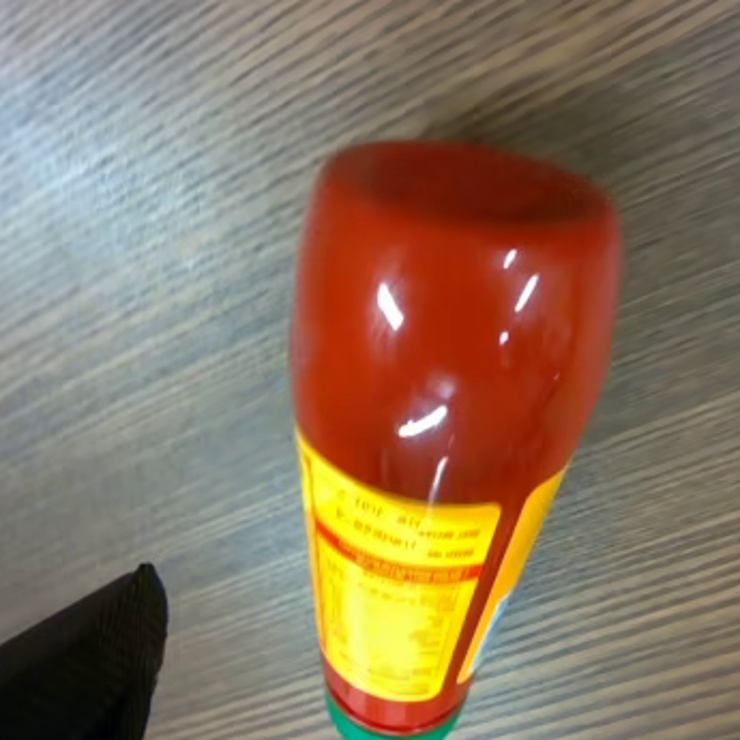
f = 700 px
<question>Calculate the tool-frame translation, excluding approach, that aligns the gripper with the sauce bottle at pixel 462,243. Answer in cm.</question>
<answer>left: 0.1 / up: 4.3</answer>
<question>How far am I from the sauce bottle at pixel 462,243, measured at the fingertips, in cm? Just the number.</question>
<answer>5.2</answer>
